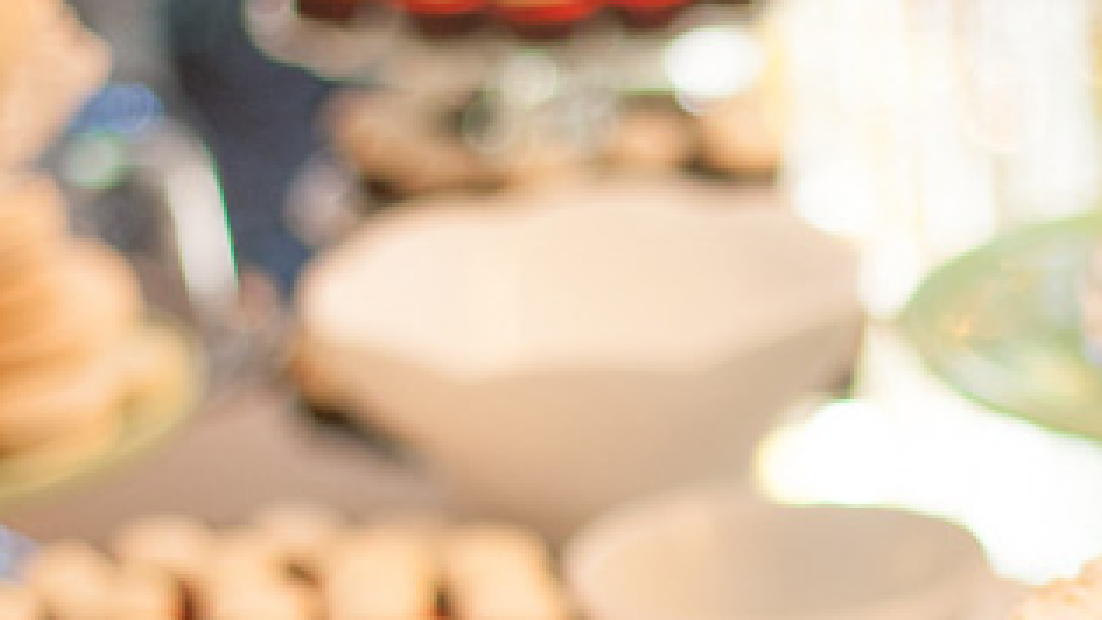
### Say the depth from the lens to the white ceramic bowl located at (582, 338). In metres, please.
That's 1.978 metres.

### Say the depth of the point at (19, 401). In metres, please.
That's 1.849 metres.

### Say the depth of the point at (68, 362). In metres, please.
That's 1.883 metres.

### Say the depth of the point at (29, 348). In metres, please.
That's 1.866 metres.

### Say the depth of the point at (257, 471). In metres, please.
That's 2.150 metres.

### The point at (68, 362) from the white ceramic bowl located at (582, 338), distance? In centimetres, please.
Just about 22.9 centimetres.

